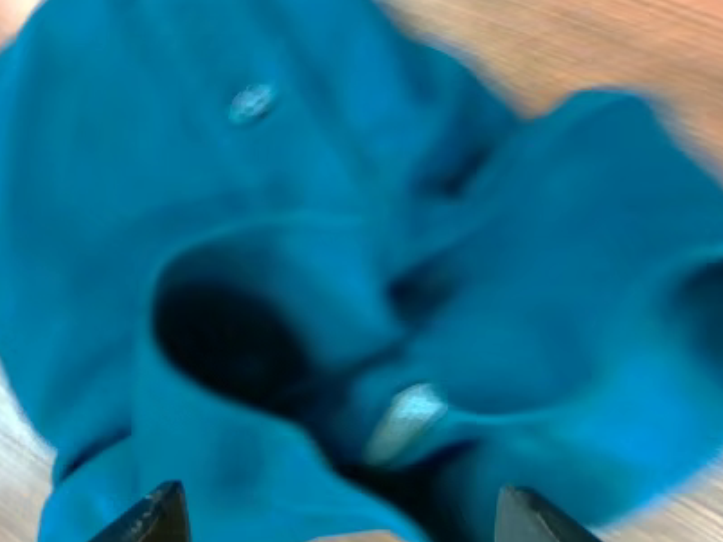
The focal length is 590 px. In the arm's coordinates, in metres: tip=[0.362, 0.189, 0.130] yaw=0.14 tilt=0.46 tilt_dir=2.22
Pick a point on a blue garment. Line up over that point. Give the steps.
Blue garment: pixel (204, 200)
Spot straight below the gripper: (440, 374)
Gap right in the picture ≈ -0.081 m
Gap up in the picture ≈ 0.065 m
Picture right, in the arm's axes = (cos(yaw), sin(yaw)) = (cos(0.14), sin(0.14)) = (0.990, 0.140)
Picture up, in the arm's axes = (-sin(yaw), cos(yaw)) = (-0.140, 0.990)
Move = gap right * picture right + gap up * picture up = -0.081 * (0.990, 0.140) + 0.065 * (-0.140, 0.990) = (-0.089, 0.053) m
Target = tip + move = (0.362, 0.189) + (-0.089, 0.053) = (0.273, 0.242) m
Length of the move = sqrt((-0.089)^2 + 0.053^2) = 0.104 m
Lined up before the move (within 0.02 m)? 0.104 >= 0.02, so no
